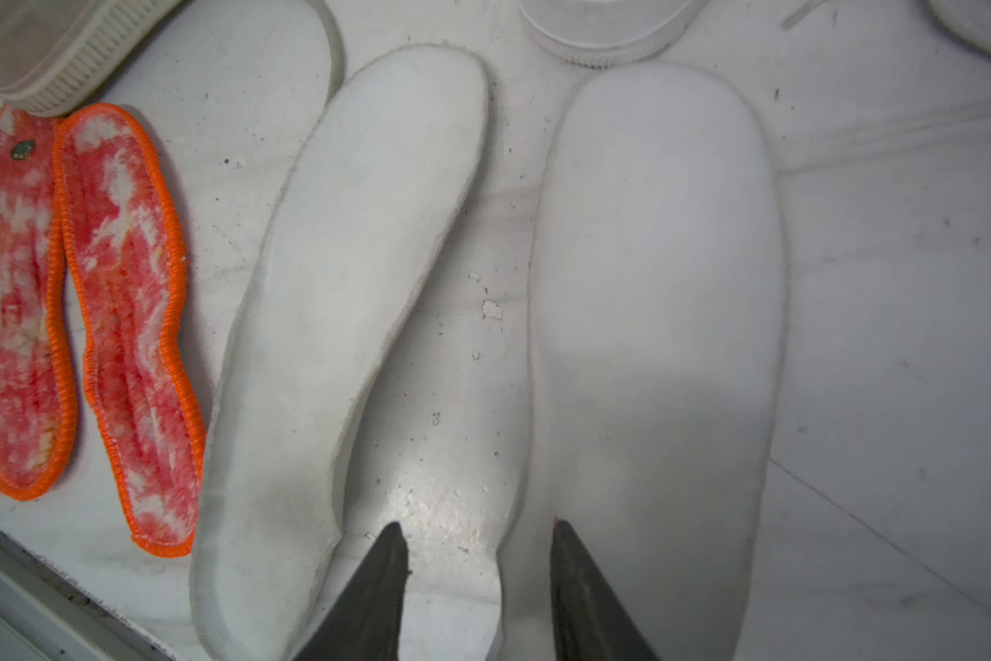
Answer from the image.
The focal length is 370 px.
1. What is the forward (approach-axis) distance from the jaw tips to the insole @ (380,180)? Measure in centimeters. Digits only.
11.4
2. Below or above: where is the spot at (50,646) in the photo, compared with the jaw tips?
below
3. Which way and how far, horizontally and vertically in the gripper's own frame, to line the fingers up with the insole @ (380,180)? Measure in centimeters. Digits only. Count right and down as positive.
(-4.5, -7.0)
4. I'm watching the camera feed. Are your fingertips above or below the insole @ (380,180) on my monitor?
below
